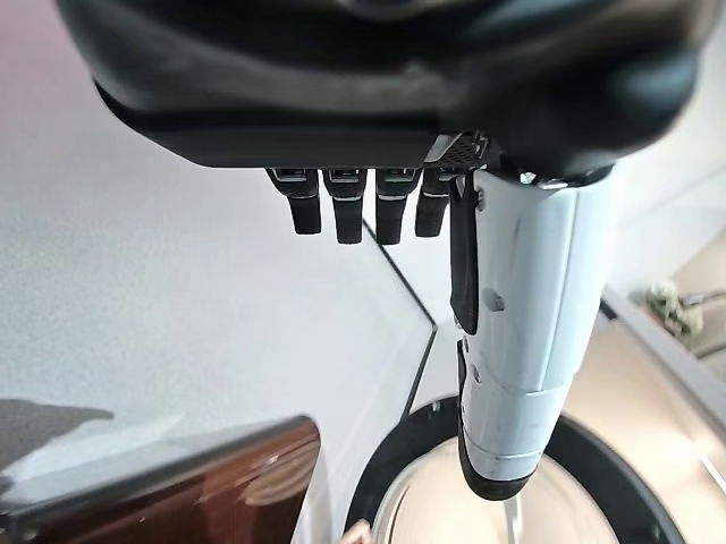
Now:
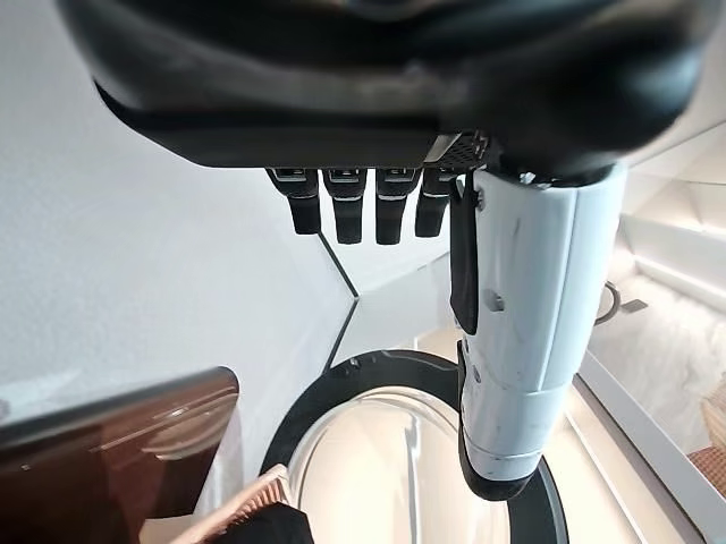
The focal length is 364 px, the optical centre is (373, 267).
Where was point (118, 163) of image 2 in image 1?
[210, 221]
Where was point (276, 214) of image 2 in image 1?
[349, 252]
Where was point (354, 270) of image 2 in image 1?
[428, 295]
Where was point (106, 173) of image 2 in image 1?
[200, 232]
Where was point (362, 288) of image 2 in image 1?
[439, 315]
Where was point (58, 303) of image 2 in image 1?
[165, 352]
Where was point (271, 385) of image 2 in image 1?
[355, 424]
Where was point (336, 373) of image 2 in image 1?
[417, 418]
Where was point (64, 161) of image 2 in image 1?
[167, 225]
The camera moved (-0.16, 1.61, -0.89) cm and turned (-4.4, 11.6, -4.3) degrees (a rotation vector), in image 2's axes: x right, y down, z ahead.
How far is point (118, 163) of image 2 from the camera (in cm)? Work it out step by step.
Same point in image 1: (210, 221)
Lens distortion: small
Without the rotation = (210, 221) rotated by (4.4, -11.6, 4.3) degrees = (114, 168)
Parallax in y = 168 - 163 = 5 px, too small to triangulate
Depth by eye: about 88.5 cm
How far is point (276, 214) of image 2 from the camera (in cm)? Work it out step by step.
Same point in image 1: (349, 252)
Lens distortion: small
Without the rotation = (349, 252) rotated by (4.4, -11.6, 4.3) degrees = (275, 218)
Parallax in y = 218 - 214 = 4 px, too small to triangulate
Depth by eye: about 150.5 cm
